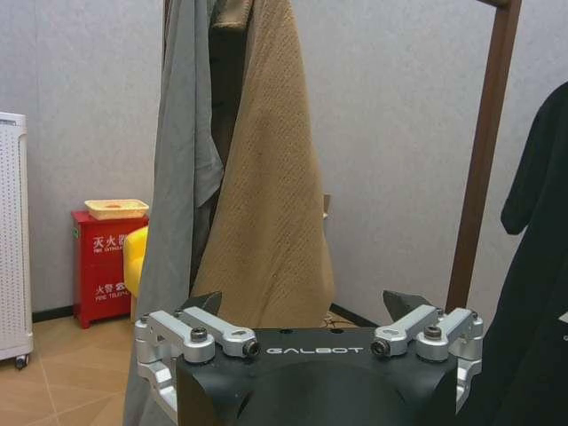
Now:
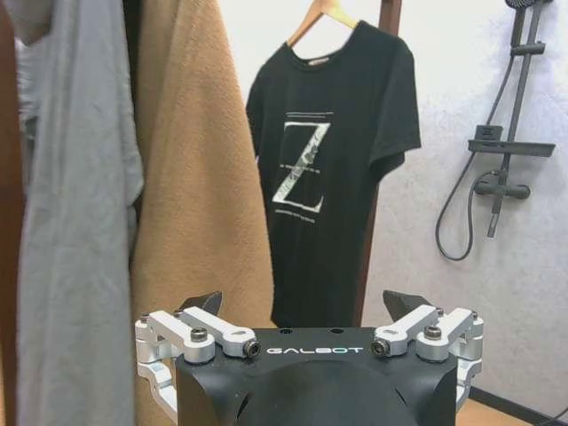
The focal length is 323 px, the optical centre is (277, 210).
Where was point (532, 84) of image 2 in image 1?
out of view
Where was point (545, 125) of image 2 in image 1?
out of view
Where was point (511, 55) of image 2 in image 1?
out of view
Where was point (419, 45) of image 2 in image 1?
hidden
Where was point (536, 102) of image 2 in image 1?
out of view
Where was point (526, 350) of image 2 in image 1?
out of view
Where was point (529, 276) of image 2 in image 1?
out of view
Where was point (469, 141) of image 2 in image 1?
out of view
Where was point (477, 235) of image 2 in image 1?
out of view
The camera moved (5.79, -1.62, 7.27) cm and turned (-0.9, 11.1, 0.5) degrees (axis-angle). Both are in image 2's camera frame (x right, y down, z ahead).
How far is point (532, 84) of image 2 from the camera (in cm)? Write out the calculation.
Same point in image 1: out of view, so can't triangulate
Depth by eye ≈ 113.3 cm
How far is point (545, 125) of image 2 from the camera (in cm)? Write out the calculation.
Same point in image 1: out of view, so can't triangulate
Depth by eye ≈ 112.2 cm
